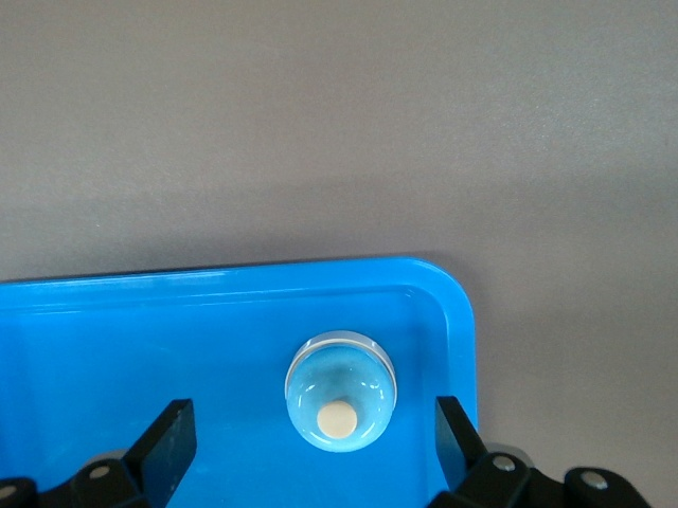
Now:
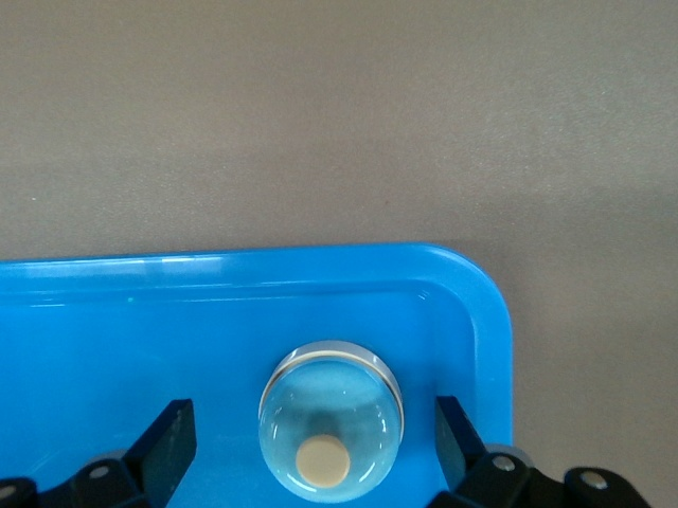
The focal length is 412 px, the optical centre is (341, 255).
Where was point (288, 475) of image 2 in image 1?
[310, 432]
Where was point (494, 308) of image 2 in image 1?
[460, 304]
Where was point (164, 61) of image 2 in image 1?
[199, 113]
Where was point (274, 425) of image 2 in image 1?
[299, 396]
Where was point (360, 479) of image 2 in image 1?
[364, 433]
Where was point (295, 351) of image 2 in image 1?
[310, 340]
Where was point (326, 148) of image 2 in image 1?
[331, 181]
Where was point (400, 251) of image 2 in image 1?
[391, 264]
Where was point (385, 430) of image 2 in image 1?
[382, 397]
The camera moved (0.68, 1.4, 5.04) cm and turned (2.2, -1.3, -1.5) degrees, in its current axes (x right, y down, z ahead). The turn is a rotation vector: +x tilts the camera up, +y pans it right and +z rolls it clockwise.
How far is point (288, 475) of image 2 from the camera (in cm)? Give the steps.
Same point in image 1: (310, 432)
Lens distortion: small
Corrected for the turn = (310, 432) rotated by (-2.2, 1.3, 1.5) degrees = (314, 450)
Shift in x = 314 - 288 = 26 px
Pixels from centre = 314 - 341 = -27 px
Depth = (focal length * move right - pixels from centre * move ahead) / shift = (412 * 0.68 - (-27) * 5.04) / 26 = (280.16 - (-136.08)) / 26 = 416.24 / 26 = 16.0 cm
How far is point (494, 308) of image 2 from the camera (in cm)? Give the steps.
Same point in image 1: (460, 304)
Lens distortion: small
Corrected for the turn = (460, 304) rotated by (-2.2, 1.3, 1.5) degrees = (469, 324)
Shift in x = 469 - 494 = -25 px
Pixels from centre = 469 - 341 = 128 px
Depth = (focal length * move right - pixels from centre * move ahead) / shift = (412 * 0.68 - 128 * 5.04) / (-25) = (280.16 - 645.12) / (-25) = -364.96 / (-25) = 14.6 cm
